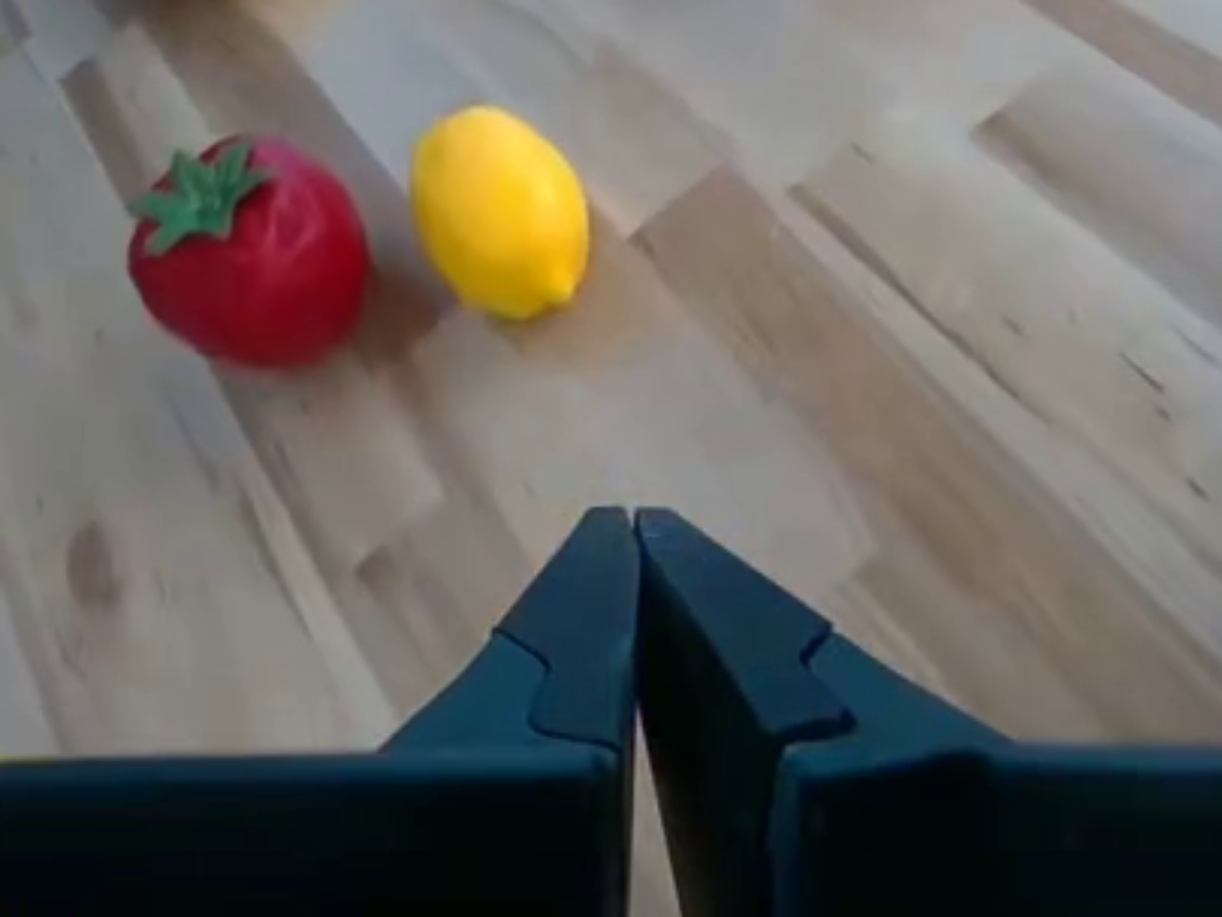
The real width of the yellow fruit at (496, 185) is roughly 4.6 cm.
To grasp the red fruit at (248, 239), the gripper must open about 6.5 cm.
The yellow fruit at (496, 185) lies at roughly 26.3 cm from the camera.
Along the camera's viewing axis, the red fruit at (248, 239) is 26.2 cm out.
